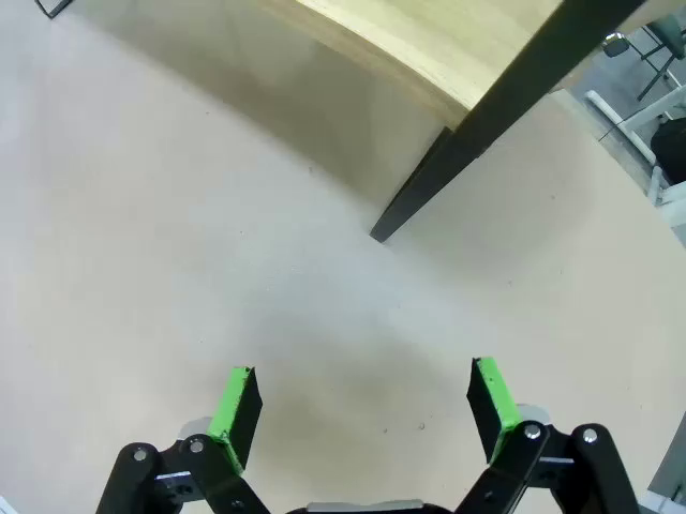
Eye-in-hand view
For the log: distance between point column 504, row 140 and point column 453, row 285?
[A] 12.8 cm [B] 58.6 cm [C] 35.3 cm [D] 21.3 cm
A

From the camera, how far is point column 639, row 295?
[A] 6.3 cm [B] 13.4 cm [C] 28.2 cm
C

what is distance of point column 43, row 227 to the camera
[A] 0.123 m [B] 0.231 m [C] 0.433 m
B

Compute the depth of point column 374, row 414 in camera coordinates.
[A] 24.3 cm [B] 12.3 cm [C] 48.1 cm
A

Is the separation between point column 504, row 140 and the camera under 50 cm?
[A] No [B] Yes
B

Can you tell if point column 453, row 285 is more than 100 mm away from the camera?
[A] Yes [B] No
A

